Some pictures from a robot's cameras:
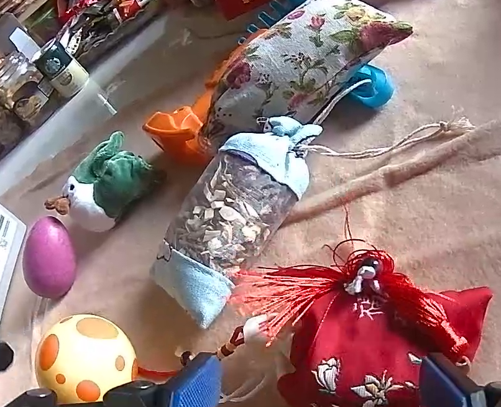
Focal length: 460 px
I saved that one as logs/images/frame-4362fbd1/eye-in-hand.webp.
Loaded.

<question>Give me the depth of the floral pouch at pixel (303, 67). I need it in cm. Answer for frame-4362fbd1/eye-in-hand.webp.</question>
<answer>28.1 cm</answer>
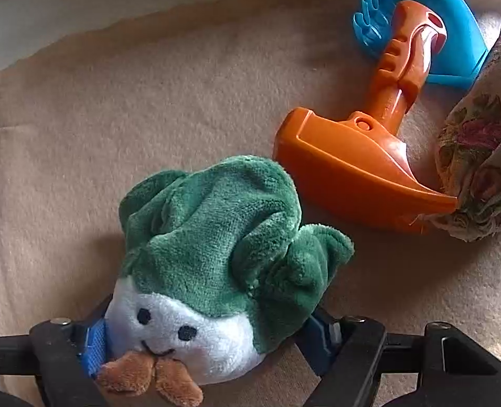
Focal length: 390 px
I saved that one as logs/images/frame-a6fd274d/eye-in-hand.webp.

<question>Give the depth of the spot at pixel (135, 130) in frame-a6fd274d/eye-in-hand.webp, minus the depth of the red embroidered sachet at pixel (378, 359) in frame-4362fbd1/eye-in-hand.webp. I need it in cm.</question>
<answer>4.4 cm</answer>
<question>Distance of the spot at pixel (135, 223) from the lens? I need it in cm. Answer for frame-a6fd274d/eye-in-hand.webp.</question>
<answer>12.3 cm</answer>
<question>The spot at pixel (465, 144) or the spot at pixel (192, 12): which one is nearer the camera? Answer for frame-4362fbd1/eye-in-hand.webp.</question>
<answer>the spot at pixel (465, 144)</answer>
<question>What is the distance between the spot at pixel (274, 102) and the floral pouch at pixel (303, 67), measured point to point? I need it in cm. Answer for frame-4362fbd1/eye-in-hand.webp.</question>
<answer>2.8 cm</answer>
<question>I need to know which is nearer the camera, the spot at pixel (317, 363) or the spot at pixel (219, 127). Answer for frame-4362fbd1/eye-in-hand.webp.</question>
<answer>the spot at pixel (317, 363)</answer>
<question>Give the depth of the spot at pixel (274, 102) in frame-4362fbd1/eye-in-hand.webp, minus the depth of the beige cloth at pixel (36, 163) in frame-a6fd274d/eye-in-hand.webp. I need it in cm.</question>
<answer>11.4 cm</answer>
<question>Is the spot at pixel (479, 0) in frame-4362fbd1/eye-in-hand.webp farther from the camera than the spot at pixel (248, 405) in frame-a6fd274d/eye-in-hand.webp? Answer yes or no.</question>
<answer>yes</answer>
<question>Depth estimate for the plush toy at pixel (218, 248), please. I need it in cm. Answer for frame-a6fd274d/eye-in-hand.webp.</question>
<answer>11.3 cm</answer>
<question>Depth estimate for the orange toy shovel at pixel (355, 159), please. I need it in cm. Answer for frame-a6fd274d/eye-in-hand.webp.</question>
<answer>14.3 cm</answer>
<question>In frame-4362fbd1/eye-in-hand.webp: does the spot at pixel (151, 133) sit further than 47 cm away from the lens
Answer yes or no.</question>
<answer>no</answer>
